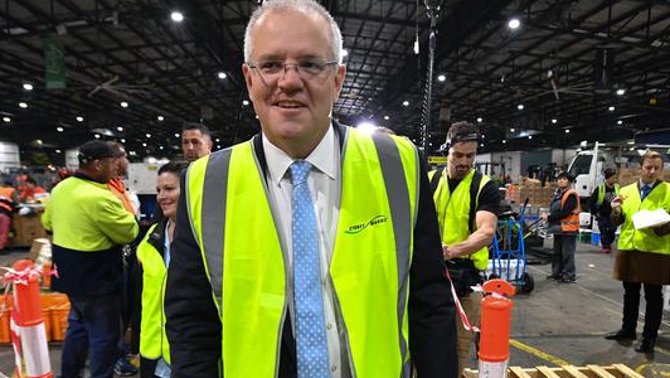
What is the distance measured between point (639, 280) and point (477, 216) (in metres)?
2.72

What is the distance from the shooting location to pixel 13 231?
947cm

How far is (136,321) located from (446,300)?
220 centimetres

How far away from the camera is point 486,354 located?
4.12 feet

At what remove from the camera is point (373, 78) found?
21.6m

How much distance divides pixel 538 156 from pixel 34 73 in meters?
31.7

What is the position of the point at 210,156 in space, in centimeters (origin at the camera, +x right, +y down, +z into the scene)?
(-40, -10, 121)

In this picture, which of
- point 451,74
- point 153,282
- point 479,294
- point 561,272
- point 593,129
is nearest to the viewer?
point 153,282

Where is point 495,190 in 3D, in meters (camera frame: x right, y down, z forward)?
(1.24, 0.02, 2.90)

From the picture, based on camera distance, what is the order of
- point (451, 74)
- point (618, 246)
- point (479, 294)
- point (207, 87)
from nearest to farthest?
1. point (479, 294)
2. point (618, 246)
3. point (451, 74)
4. point (207, 87)

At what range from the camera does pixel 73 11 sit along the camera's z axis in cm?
1095

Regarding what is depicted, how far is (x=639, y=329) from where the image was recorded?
193 inches

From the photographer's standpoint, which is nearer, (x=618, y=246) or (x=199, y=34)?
(x=618, y=246)

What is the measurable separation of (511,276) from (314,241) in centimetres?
649

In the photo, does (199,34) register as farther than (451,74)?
No

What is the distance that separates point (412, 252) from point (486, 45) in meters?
15.6

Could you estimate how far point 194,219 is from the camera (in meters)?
1.09

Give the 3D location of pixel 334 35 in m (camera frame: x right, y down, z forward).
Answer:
(0.00, -0.43, 1.08)

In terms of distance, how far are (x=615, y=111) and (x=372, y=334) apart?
2887 centimetres

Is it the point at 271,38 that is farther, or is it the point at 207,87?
the point at 207,87

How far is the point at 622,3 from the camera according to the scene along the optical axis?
35.0 ft

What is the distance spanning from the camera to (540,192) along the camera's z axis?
43.9 ft

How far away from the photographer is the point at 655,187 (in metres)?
4.17
